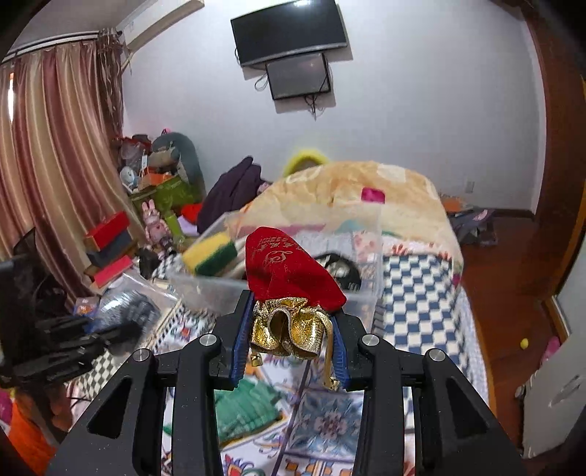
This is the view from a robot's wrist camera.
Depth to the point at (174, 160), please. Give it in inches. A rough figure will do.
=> 62 inches or so.
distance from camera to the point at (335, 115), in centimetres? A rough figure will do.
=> 132 centimetres, roughly.
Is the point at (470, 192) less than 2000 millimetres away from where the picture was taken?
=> Yes
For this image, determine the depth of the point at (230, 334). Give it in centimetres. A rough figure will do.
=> Depth: 8 centimetres.
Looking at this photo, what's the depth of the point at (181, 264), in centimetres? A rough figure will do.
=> Roughly 28 centimetres from the viewpoint.
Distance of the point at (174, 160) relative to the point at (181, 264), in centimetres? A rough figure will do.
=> The distance is about 166 centimetres.
